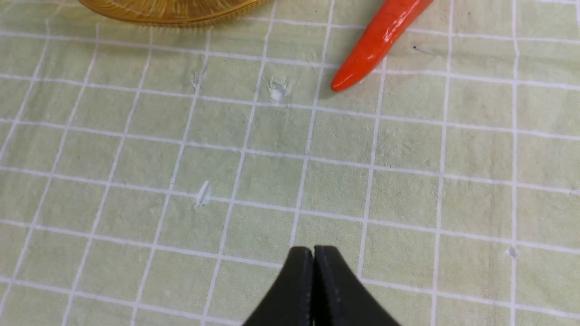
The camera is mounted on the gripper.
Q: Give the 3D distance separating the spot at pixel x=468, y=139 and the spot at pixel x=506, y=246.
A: 8.1 centimetres
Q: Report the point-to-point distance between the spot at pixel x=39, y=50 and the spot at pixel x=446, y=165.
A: 36.0 centimetres
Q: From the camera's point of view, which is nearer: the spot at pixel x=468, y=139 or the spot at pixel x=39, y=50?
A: the spot at pixel x=468, y=139
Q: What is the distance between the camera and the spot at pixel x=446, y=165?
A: 30.5 centimetres
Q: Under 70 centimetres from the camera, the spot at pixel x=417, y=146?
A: yes
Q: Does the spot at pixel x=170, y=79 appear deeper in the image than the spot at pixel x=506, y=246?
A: yes
